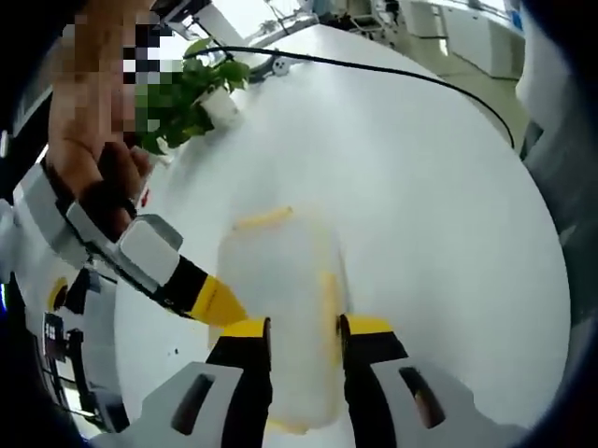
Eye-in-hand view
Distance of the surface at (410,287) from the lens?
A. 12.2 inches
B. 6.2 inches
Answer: B.
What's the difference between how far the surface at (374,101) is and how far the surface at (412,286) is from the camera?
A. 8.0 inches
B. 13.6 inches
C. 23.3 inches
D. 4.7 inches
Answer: D.
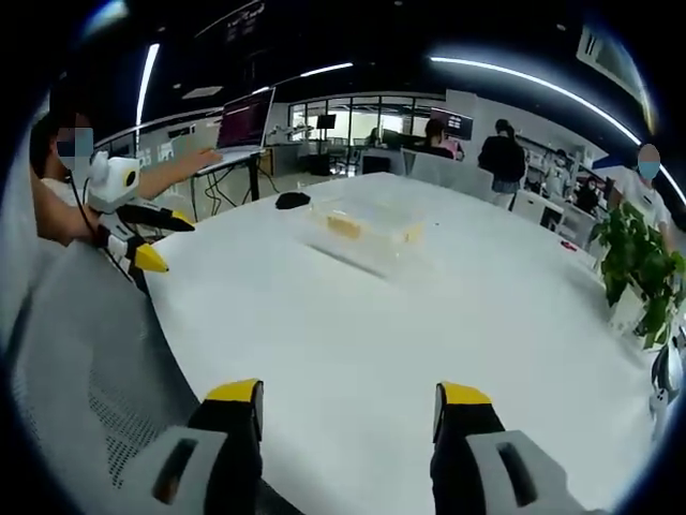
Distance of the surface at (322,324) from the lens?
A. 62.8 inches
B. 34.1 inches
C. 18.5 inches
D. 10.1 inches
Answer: D.
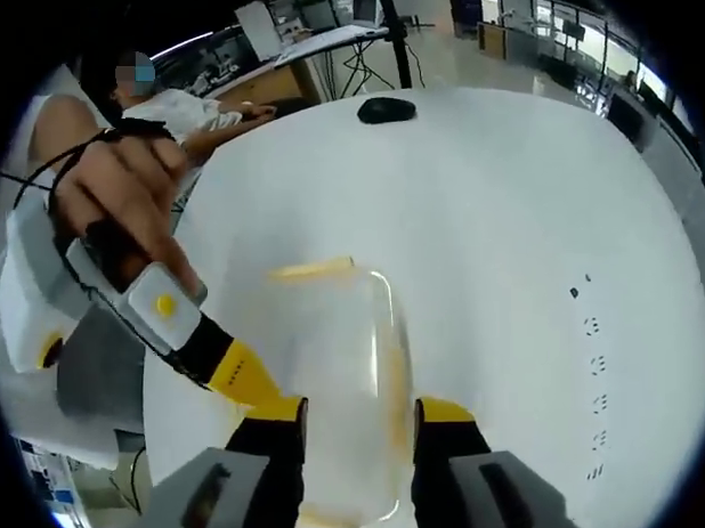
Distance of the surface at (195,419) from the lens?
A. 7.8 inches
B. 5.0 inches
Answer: A.
